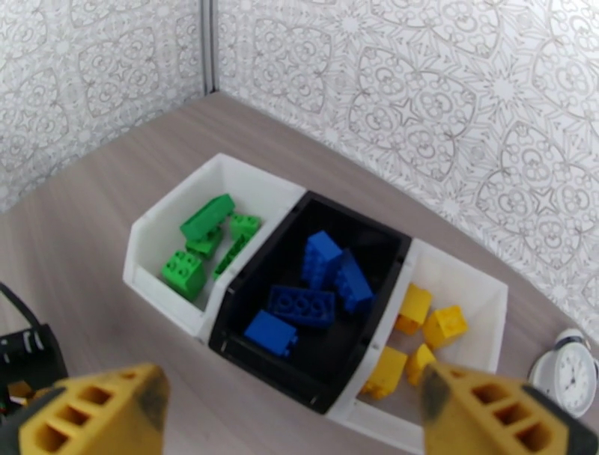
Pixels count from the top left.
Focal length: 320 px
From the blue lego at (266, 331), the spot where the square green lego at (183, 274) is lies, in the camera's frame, 3 inches to the left, 2 inches up and 1 inch forward.
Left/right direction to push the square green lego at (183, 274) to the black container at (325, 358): right.
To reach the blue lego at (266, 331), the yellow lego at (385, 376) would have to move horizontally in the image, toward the left.
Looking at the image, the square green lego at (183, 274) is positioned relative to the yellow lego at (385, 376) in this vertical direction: up.
